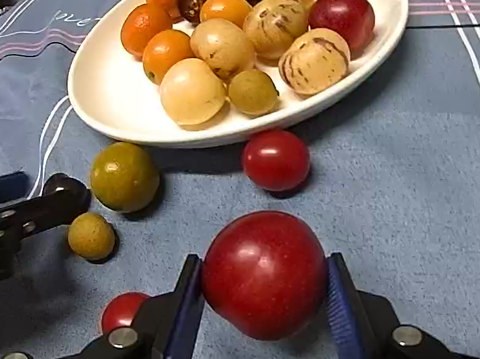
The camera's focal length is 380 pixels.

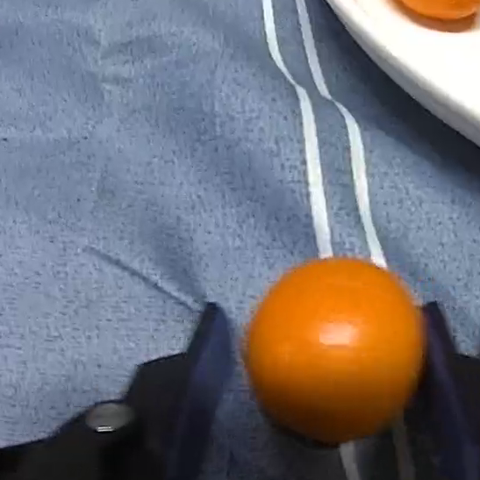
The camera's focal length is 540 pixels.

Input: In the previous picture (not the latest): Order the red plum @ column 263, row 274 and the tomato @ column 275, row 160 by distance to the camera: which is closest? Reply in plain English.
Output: The red plum @ column 263, row 274 and the tomato @ column 275, row 160 differ in depth, and the closer of them is the red plum.
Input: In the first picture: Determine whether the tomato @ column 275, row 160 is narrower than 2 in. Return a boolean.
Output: True
